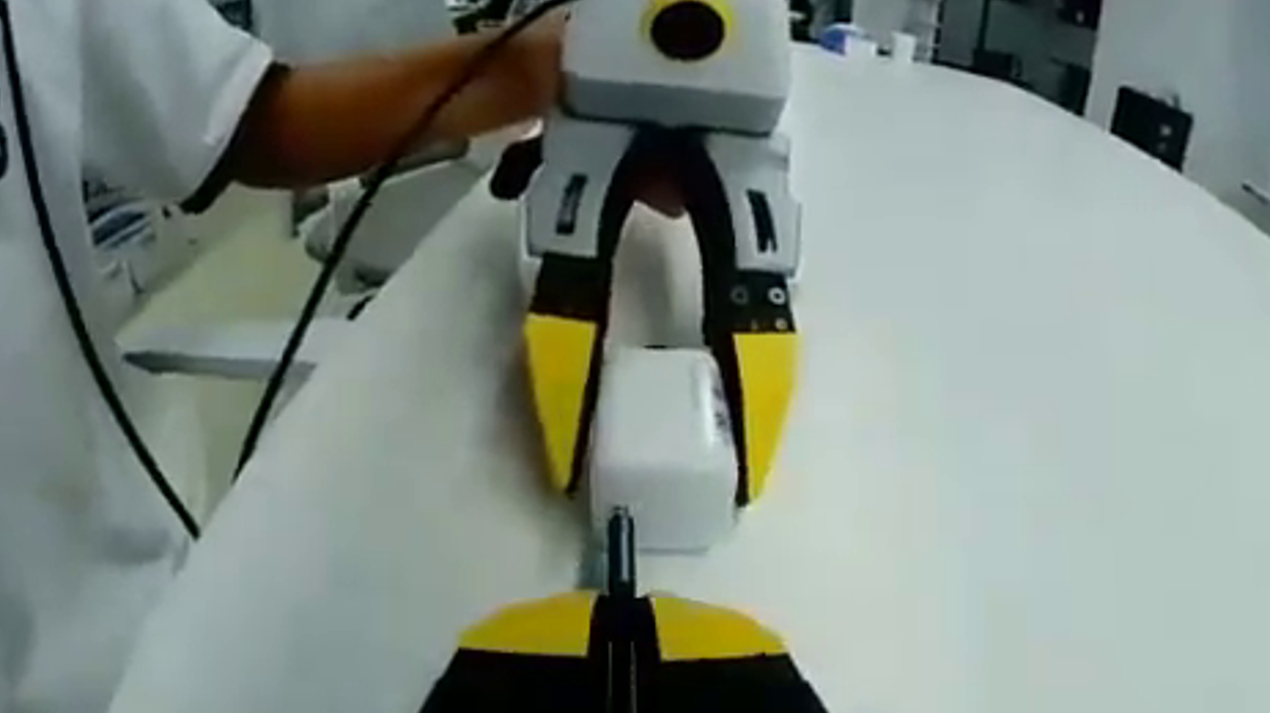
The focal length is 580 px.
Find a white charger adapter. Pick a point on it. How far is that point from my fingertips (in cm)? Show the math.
Where the fingertips would meet: pixel (667, 583), depth ≈ 12.8 cm
White charger adapter: pixel (659, 437), depth ≈ 14.7 cm
Forward = object depth − fingertip depth = 14.7 − 12.8 = 1.9 cm
Right of the fingertips ≈ -0.1 cm
Down from the fingertips ≈ -3.2 cm
Total distance = √(forward² + right² + down²) = √(1.9² + (-0.1)² + (-3.2)²) = 3.7 cm
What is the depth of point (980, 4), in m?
4.397
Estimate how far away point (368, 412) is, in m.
0.201
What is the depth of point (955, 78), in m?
1.292
